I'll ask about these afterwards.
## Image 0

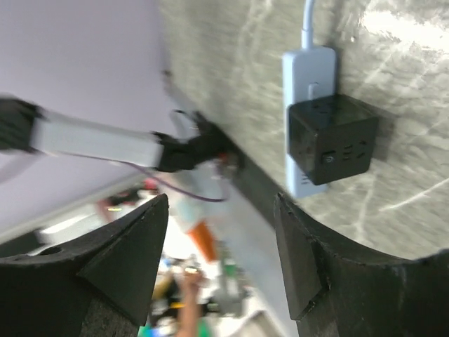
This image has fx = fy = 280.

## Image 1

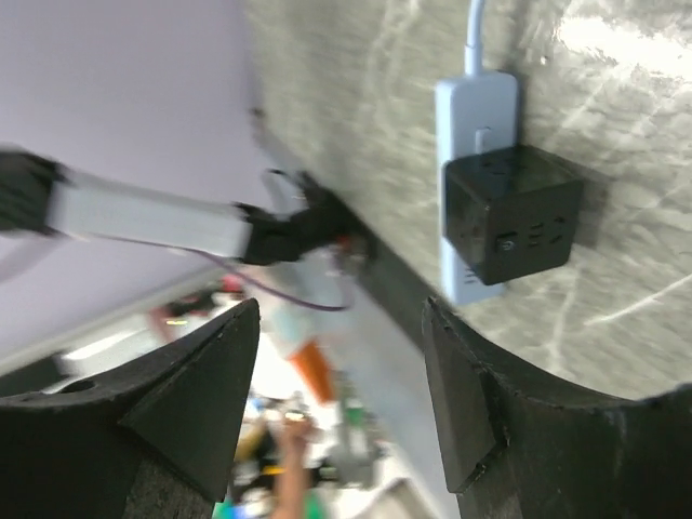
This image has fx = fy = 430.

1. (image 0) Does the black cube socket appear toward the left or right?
right
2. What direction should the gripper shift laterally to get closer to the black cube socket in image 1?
right
